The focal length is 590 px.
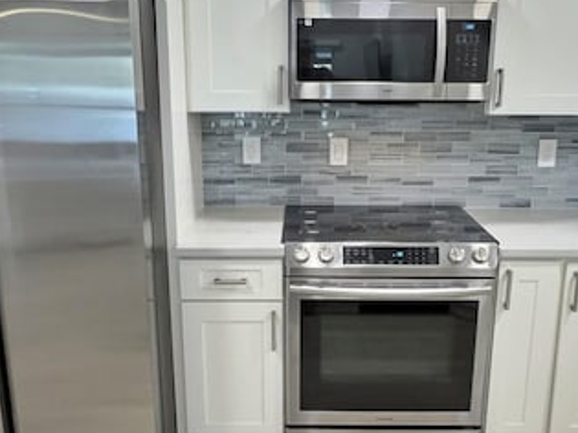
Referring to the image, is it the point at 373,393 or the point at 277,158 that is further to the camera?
the point at 277,158

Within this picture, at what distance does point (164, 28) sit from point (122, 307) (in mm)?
971

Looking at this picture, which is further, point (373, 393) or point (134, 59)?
point (373, 393)

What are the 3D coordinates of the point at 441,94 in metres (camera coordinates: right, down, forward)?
(0.59, -0.47, 2.26)

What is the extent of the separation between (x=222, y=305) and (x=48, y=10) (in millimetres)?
1166

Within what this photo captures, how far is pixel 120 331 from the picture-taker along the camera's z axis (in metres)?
2.02

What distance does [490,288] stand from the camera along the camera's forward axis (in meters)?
2.19

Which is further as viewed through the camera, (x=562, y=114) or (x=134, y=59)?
(x=562, y=114)

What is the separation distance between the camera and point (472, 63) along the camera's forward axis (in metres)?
2.24

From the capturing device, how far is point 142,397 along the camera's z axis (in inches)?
82.1

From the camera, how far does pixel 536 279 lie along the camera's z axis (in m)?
2.22

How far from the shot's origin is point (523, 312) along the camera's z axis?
225cm

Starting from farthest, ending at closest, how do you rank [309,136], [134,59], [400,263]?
[309,136], [400,263], [134,59]

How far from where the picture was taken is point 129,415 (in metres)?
2.10

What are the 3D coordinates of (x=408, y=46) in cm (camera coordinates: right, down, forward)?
(45, -64, 222)

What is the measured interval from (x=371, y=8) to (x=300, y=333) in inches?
49.1

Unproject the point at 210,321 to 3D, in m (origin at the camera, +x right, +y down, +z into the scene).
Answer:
(-0.30, 0.41, 2.28)

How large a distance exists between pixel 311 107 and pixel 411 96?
0.55 m

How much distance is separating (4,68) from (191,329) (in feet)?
3.65

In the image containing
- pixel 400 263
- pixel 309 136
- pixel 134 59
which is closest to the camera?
pixel 134 59

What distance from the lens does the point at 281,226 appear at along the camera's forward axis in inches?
95.9

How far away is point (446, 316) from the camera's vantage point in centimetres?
222

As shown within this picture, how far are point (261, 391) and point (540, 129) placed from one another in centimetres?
171
